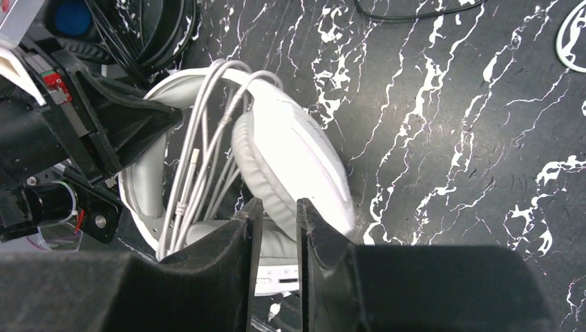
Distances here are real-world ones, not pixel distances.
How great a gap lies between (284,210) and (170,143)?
0.969 ft

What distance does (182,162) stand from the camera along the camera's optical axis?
23.5 centimetres

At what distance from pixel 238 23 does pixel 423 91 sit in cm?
24.8

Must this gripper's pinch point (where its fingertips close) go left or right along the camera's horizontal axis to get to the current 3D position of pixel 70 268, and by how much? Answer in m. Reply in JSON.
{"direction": "left", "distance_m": 0.017}

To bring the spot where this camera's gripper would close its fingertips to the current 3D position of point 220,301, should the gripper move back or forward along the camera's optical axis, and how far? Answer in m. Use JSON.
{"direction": "back", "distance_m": 0.079}

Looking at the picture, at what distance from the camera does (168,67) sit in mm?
419

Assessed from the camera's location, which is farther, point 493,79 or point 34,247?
point 34,247

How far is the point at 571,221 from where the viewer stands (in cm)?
31.2

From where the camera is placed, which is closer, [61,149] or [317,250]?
[317,250]

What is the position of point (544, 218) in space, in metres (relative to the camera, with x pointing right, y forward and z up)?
(0.270, 0.318, -0.054)

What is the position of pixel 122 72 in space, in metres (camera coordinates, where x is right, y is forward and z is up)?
(-0.218, 0.378, 0.123)

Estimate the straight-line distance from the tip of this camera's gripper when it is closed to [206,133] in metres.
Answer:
0.115

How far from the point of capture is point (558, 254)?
318 millimetres

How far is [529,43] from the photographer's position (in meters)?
0.309

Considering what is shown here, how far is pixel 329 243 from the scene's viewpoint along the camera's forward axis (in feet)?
0.289

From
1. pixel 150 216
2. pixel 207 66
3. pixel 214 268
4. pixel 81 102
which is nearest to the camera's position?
pixel 214 268

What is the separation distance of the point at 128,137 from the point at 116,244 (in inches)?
12.06

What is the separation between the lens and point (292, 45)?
1.222 feet

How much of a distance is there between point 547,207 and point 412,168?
0.471 feet

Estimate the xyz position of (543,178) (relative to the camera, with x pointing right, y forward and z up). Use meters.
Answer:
(0.267, 0.316, -0.010)

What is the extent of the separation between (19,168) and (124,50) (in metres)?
0.230

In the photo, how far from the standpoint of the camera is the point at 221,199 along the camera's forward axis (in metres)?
0.281

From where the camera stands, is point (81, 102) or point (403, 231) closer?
point (81, 102)

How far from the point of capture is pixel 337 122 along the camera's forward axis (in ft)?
1.202

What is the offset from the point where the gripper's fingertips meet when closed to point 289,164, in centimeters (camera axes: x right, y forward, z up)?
(0.6, 4.4, 2.1)

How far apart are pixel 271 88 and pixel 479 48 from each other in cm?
24.7

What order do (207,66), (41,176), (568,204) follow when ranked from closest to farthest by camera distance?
(568,204)
(207,66)
(41,176)
